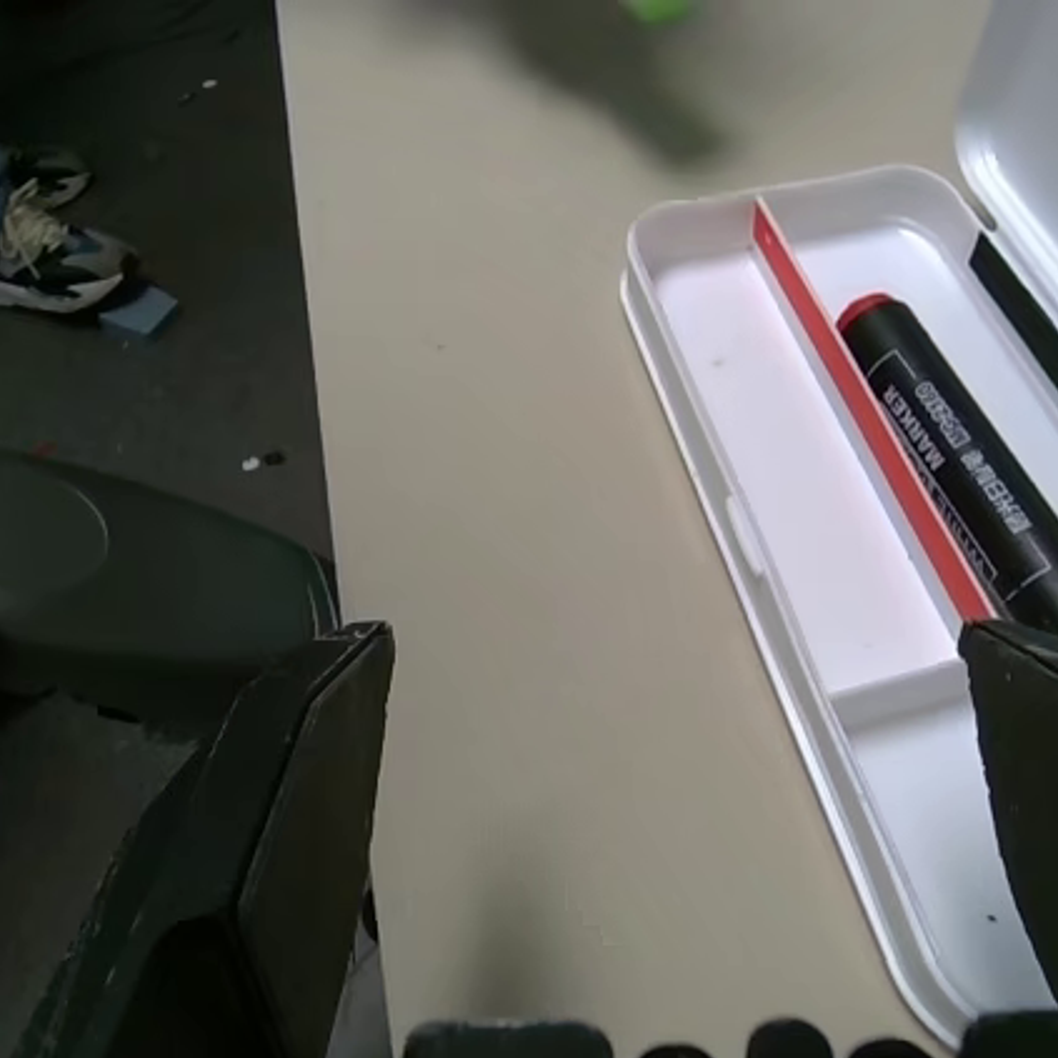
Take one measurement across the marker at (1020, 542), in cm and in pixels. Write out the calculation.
Actual span ≈ 1.8 cm
Endpoints: (976, 574), (1056, 518)
Apparent span = √((1056 − 976)² + (574 − 518)²) = 98 px
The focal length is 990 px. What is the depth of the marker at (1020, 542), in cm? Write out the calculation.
Distance = focal length × actual span ÷ apparent span = 990 × 1.8 ÷ 98 = 18.2 cm
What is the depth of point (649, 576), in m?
0.20
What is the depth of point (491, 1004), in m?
0.15
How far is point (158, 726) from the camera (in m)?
0.41
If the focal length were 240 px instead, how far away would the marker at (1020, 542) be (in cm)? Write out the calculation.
Distance = focal length × actual span ÷ apparent span = 240 × 1.8 ÷ 98 = 4.4 cm
